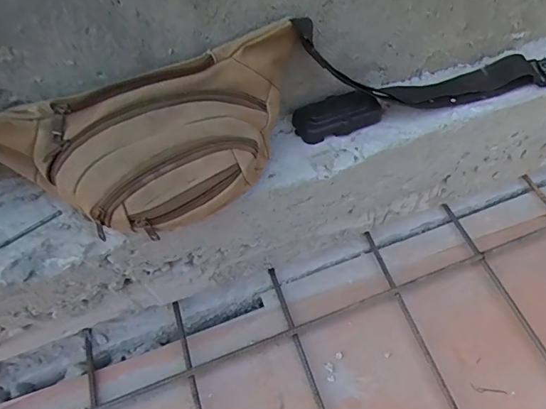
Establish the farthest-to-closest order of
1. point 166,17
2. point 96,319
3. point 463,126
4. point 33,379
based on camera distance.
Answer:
1. point 33,379
2. point 96,319
3. point 463,126
4. point 166,17

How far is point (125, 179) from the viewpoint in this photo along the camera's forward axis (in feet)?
1.337

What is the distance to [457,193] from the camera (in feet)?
2.288

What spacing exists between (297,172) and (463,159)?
267 mm

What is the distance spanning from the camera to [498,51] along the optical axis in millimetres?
576

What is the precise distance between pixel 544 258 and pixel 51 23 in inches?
28.51

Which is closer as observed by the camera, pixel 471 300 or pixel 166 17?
pixel 166 17

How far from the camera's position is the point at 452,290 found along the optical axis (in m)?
0.656

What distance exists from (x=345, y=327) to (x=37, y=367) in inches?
17.91

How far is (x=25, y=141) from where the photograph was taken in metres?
0.432

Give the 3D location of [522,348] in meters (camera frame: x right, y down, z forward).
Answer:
(0.373, 0.217, 0.612)

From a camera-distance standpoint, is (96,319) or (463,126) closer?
(463,126)

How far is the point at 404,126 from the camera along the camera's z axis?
0.531 metres

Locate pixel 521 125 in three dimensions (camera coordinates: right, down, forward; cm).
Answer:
(35.4, -11.3, 59.1)

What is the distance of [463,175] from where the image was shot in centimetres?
64.9

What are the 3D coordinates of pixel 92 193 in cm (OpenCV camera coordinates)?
(-16.5, -1.0, 41.7)

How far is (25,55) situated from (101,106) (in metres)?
0.072

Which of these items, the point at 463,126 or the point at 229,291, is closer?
the point at 463,126

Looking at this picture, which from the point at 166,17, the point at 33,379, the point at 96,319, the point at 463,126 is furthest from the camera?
the point at 33,379

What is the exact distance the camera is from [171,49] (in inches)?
17.10

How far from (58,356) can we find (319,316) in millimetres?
390

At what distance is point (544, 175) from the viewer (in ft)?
2.520

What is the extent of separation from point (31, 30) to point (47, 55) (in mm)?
31
